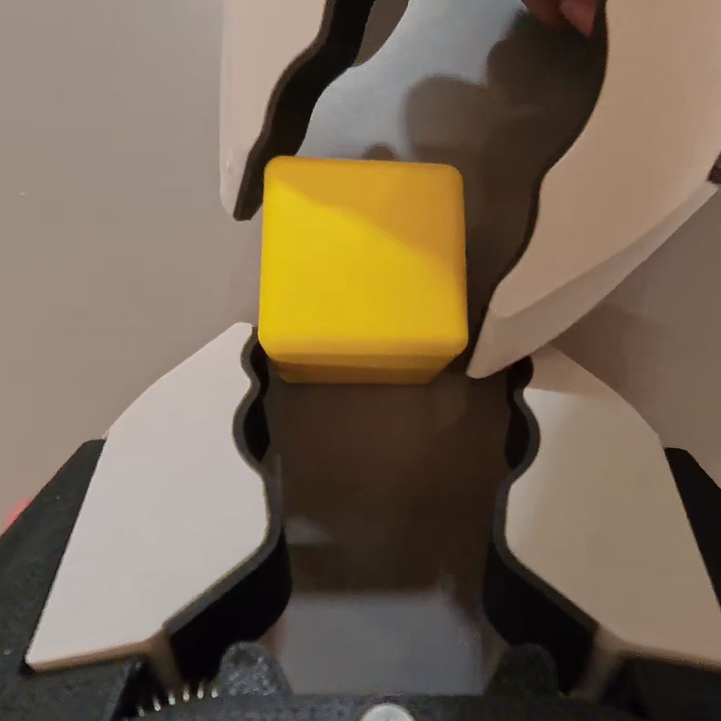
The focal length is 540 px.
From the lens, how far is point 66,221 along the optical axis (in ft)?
0.498

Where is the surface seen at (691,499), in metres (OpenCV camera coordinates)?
(0.049, 0.021, 0.076)

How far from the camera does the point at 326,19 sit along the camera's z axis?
97 millimetres

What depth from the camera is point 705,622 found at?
6.1 cm

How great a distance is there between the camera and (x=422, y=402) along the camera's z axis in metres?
0.145

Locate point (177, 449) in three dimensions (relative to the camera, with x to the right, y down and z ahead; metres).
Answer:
(-0.030, 0.015, 0.091)

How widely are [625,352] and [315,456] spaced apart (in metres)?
0.092

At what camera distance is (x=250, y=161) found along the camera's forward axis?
0.113 metres

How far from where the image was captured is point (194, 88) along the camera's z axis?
0.531ft

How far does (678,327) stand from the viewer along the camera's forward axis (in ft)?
0.499

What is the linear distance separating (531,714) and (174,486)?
0.188ft

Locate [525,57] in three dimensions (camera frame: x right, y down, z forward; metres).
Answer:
(0.052, -0.095, 0.169)

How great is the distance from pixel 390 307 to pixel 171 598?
6.3 centimetres

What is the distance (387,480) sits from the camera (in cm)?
14.1

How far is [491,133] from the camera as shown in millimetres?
163
